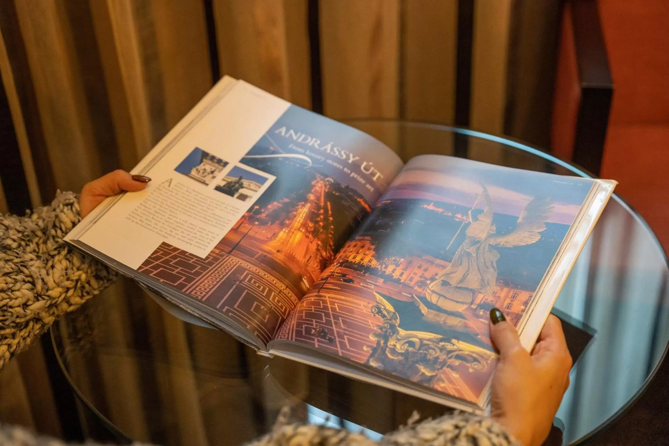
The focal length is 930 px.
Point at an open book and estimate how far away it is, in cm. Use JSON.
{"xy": [344, 241], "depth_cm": 95.0}
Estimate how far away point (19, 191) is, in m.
1.29
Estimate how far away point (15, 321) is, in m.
0.89
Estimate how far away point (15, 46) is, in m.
1.22
